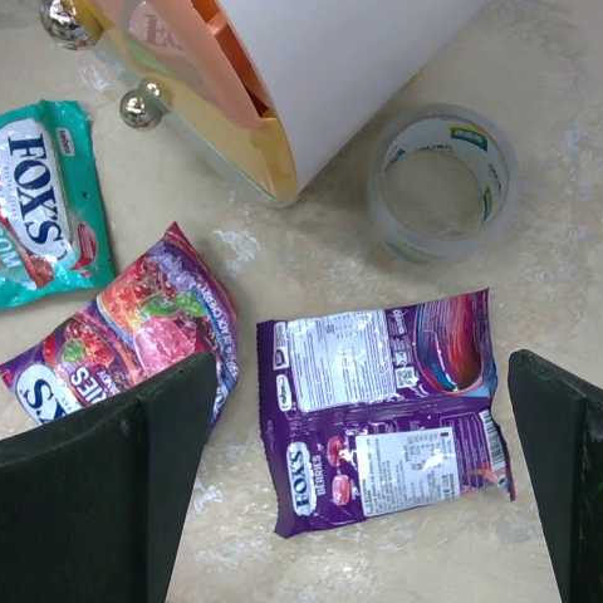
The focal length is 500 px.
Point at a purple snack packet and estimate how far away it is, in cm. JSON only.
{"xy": [374, 398], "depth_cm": 30.4}
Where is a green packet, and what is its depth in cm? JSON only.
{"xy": [32, 239], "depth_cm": 30.1}
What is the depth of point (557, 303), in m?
0.35
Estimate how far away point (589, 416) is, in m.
0.10
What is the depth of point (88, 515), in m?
0.08
